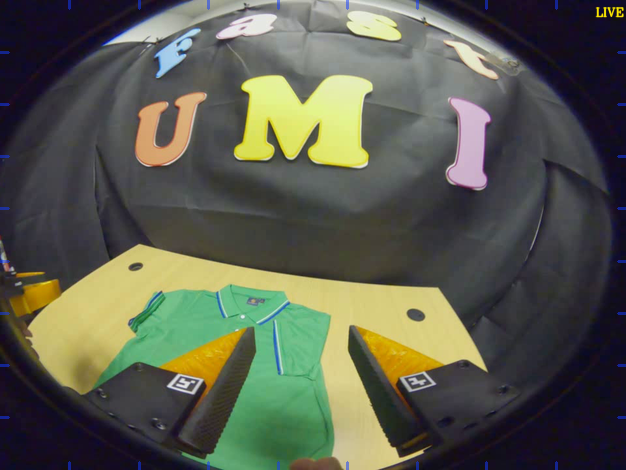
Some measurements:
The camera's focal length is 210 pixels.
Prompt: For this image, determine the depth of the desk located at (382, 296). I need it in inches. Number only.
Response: 21.0

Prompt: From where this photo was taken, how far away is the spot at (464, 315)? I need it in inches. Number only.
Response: 23.7

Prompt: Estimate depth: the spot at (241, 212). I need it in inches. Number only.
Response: 21.9

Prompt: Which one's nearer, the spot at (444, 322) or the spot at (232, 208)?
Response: spot at (444, 322)

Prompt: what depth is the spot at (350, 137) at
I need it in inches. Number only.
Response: 17.6

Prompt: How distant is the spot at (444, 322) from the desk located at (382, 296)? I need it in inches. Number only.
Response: 8.1

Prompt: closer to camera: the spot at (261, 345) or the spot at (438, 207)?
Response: spot at (261, 345)

